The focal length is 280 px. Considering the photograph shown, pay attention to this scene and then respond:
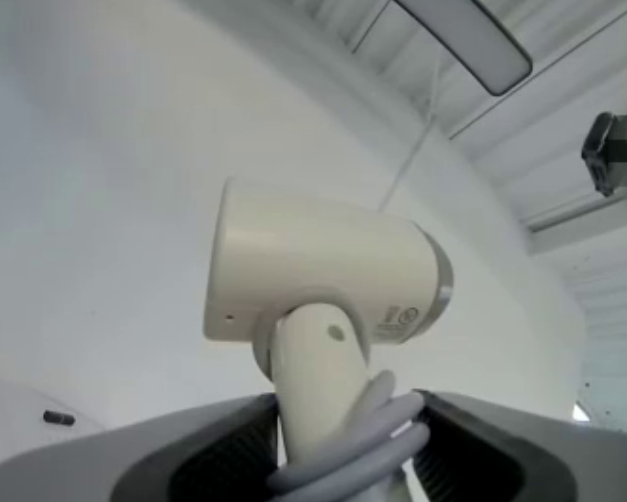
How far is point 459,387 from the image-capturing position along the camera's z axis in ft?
3.312

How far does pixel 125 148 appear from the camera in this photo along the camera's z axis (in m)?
0.845

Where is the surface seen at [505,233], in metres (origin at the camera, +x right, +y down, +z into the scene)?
(1.130, -0.113, 1.467)

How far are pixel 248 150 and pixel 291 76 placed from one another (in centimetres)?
51.1

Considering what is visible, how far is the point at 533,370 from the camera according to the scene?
1212 mm

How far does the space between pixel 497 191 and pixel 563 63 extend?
0.854 m

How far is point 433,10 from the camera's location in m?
0.798

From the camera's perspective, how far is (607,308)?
150.9cm

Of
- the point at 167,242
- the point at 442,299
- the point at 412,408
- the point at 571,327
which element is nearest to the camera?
the point at 412,408

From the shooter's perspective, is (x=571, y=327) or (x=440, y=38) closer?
(x=440, y=38)

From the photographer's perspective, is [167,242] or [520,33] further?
[520,33]

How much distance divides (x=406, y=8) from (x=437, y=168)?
79.1 centimetres

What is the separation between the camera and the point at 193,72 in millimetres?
1035

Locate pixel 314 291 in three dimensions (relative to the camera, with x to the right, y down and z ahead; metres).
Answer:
(0.000, 0.014, 0.099)

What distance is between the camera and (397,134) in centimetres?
135.5

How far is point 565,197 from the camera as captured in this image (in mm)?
1336

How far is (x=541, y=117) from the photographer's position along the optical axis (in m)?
1.141

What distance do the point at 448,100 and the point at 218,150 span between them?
1.266 meters

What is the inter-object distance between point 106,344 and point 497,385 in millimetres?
1513

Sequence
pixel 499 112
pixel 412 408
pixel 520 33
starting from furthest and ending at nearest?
pixel 499 112
pixel 520 33
pixel 412 408

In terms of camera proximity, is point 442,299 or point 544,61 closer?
point 442,299

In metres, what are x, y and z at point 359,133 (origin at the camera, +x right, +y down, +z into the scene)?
(0.206, -0.548, 1.252)

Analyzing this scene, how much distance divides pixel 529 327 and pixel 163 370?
1720mm
